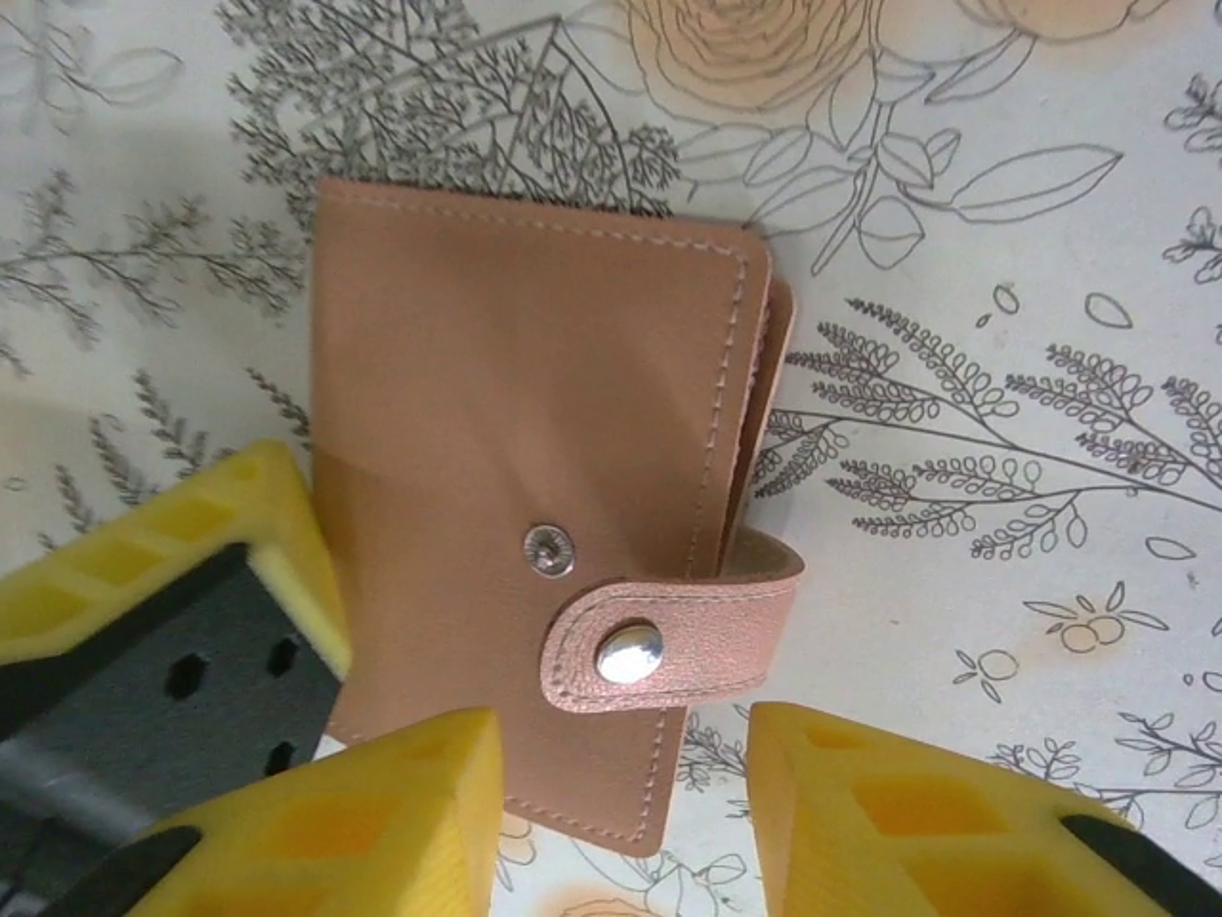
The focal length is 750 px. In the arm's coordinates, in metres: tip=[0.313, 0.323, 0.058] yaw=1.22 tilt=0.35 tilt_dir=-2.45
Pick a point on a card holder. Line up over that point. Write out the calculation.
Card holder: pixel (526, 440)
Going straight down, the gripper lands at: (653, 686)
Error right in the image: about -0.024 m
Error up in the image: about 0.031 m
Image right, in the arm's axes = (cos(yaw), sin(yaw)) = (cos(1.22), sin(1.22)) = (0.344, 0.939)
Image up, in the arm's axes = (-sin(yaw), cos(yaw)) = (-0.939, 0.344)
Move = error right * image right + error up * image up = -0.024 * (0.344, 0.939) + 0.031 * (-0.939, 0.344) = (-0.037, -0.012) m
New position = tip + move = (0.313, 0.323) + (-0.037, -0.012) = (0.276, 0.311) m
Length of the move = sqrt((-0.037)^2 + (-0.012)^2) = 0.039 m
Lined up already (within 0.02 m)? 0.039 >= 0.02, so no
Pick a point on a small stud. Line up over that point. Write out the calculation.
Small stud: pixel (550, 551)
Going straight down, the gripper lands at: (653, 686)
Error right in the image: about -0.021 m
Error up in the image: about 0.013 m
Image right, in the arm's axes = (cos(yaw), sin(yaw)) = (cos(1.22), sin(1.22)) = (0.344, 0.939)
Image up, in the arm's axes = (-sin(yaw), cos(yaw)) = (-0.939, 0.344)
Move = error right * image right + error up * image up = -0.021 * (0.344, 0.939) + 0.013 * (-0.939, 0.344) = (-0.019, -0.015) m
New position = tip + move = (0.313, 0.323) + (-0.019, -0.015) = (0.294, 0.308) m
Length of the move = sqrt((-0.019)^2 + (-0.015)^2) = 0.024 m
Lined up already (within 0.02 m)? 0.024 >= 0.02, so no
